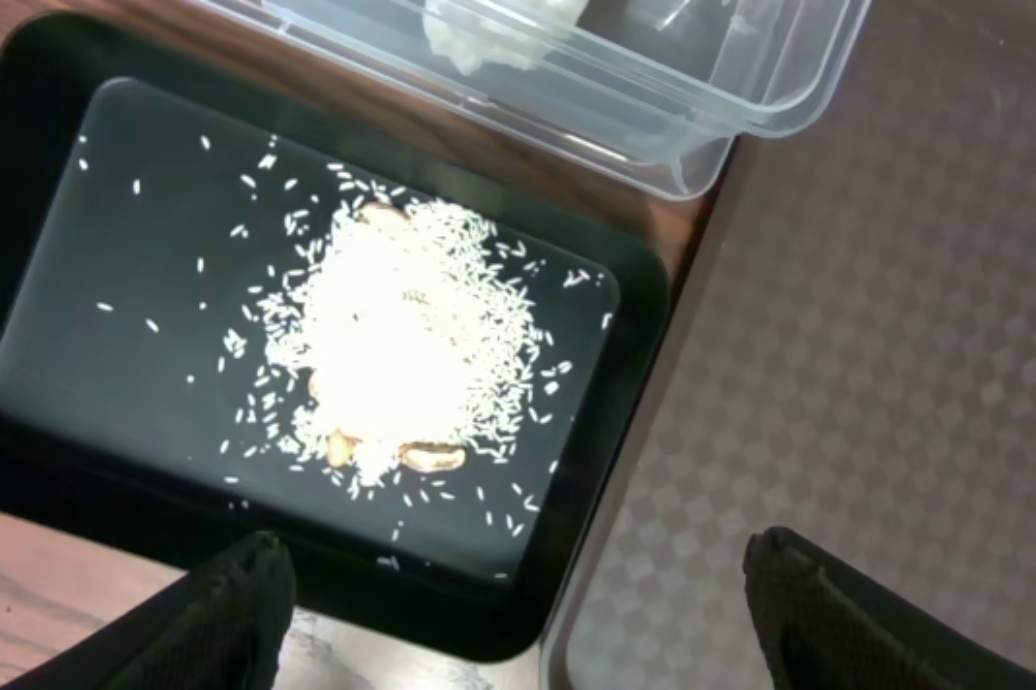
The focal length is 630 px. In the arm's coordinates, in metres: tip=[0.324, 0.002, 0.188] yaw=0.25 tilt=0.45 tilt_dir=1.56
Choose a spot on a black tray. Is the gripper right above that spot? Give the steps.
Black tray: pixel (24, 245)
Spot straight below the gripper: (459, 407)
Error right in the picture ~ -0.185 m
Error up in the picture ~ 0.071 m
Picture right, in the arm's axes = (cos(yaw), sin(yaw)) = (cos(0.25), sin(0.25)) = (0.969, 0.247)
Picture up, in the arm's axes = (-sin(yaw), cos(yaw)) = (-0.247, 0.969)
Move = error right * picture right + error up * picture up = -0.185 * (0.969, 0.247) + 0.071 * (-0.247, 0.969) = (-0.197, 0.023) m
Target = tip + move = (0.324, 0.002) + (-0.197, 0.023) = (0.127, 0.025) m
Distance to move = sqrt((-0.197)**2 + 0.023**2) = 0.198 m
Lined up (within 0.02 m)? 0.198 >= 0.02, so no
